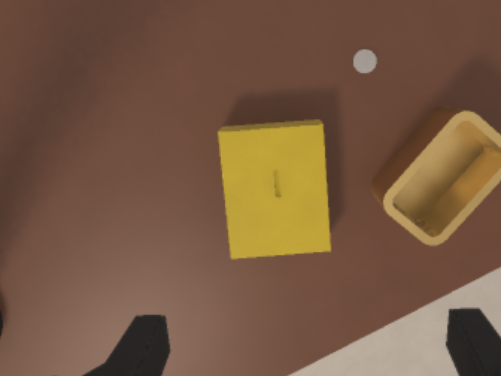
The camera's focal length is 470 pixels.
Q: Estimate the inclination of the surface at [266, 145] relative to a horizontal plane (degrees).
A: 0
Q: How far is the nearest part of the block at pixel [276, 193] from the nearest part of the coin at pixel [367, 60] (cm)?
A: 5.2
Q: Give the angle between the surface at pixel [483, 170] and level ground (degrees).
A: 90
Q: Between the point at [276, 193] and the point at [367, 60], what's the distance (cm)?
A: 13.5
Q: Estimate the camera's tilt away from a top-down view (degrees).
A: 15
